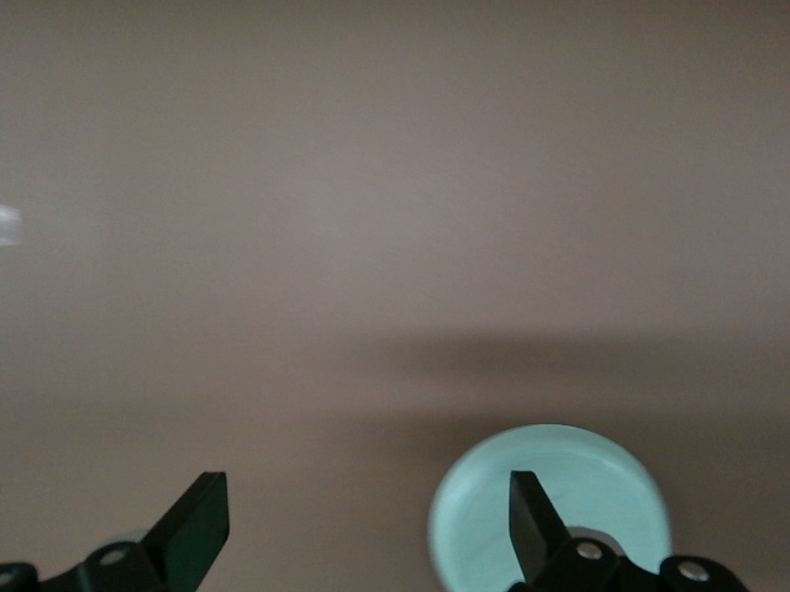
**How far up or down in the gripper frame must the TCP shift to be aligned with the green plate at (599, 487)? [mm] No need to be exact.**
83 mm down

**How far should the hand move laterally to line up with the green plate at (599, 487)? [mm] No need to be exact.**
150 mm to the right

